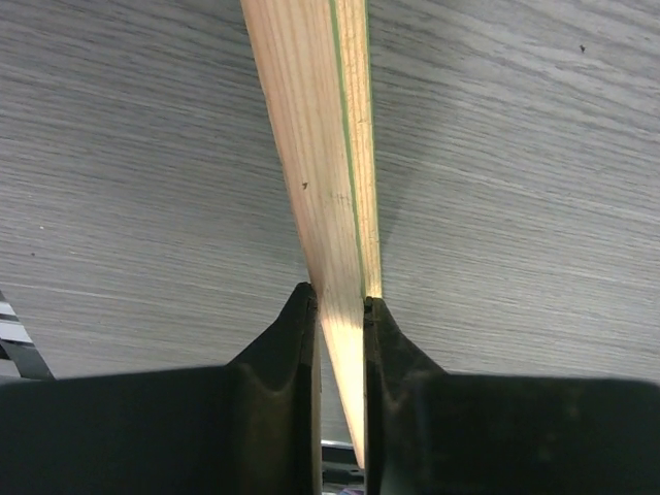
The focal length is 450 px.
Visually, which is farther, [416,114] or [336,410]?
[336,410]

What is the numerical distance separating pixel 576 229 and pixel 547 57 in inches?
2.45

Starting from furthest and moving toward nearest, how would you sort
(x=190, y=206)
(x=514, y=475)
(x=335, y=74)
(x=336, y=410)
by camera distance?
(x=336, y=410)
(x=190, y=206)
(x=335, y=74)
(x=514, y=475)

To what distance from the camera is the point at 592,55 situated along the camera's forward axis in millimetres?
96

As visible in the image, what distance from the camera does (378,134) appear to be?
116 millimetres

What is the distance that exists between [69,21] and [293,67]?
52 mm

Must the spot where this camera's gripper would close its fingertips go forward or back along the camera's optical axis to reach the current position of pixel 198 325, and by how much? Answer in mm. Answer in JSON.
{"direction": "forward", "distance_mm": 48}

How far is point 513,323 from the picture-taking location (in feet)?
0.59

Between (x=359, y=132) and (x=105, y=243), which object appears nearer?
(x=359, y=132)

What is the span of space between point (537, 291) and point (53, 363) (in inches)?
9.27

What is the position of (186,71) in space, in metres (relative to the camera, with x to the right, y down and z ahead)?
(-0.034, -0.042, 0.107)

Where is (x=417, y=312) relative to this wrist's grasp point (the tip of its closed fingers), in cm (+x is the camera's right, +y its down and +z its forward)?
(3.0, 0.8, 3.0)

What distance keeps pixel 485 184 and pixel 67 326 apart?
0.617ft

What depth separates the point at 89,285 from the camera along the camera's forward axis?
0.584 feet

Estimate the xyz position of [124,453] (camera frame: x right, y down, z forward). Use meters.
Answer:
(-0.014, 0.014, 0.031)

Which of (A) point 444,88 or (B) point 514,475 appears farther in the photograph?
(A) point 444,88

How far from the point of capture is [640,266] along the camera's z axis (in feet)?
0.49

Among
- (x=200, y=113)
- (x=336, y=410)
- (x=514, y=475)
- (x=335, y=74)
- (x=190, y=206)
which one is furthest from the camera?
(x=336, y=410)

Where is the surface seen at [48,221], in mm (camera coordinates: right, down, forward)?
(-92, -9, 151)

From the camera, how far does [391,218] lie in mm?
139

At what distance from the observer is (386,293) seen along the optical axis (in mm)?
169

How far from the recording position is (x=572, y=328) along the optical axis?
18.1 cm

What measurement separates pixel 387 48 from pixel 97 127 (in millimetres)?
78

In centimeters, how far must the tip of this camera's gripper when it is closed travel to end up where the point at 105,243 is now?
8.6

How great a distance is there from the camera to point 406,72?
103mm

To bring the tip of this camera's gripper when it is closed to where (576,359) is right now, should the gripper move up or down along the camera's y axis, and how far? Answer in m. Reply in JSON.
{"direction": "down", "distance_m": 0.034}

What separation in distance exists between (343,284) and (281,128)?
0.167ft
